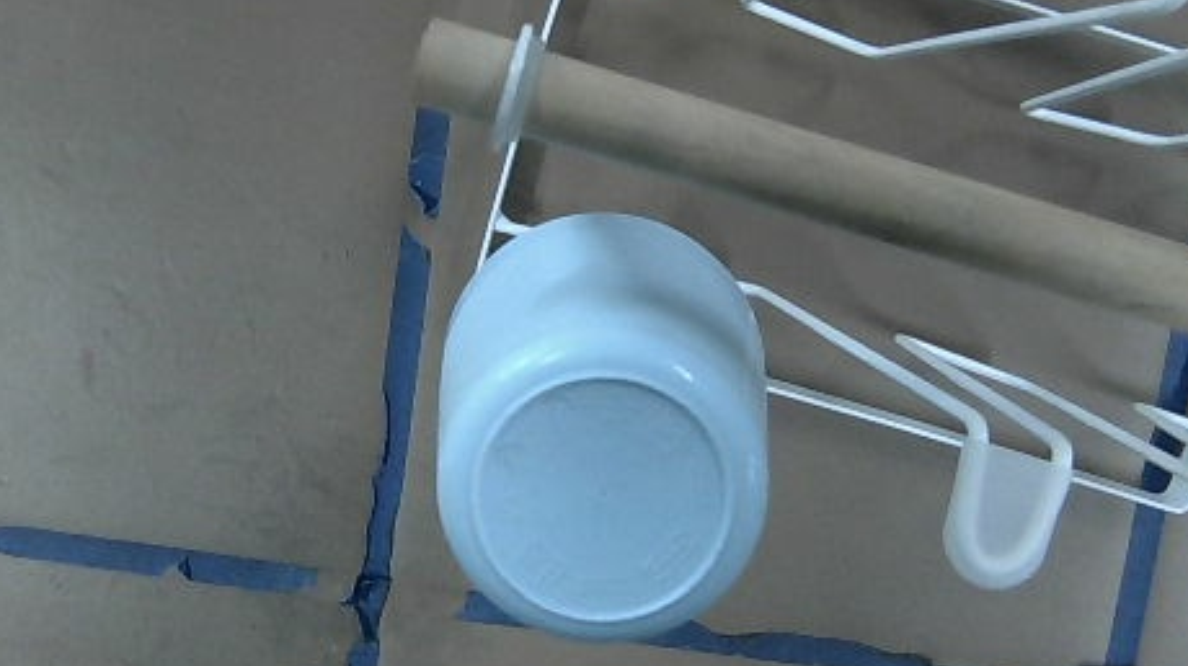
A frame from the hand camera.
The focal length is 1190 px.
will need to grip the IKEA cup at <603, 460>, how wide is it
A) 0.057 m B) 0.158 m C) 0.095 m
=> A
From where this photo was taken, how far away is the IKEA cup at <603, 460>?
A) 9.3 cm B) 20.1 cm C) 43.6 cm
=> B
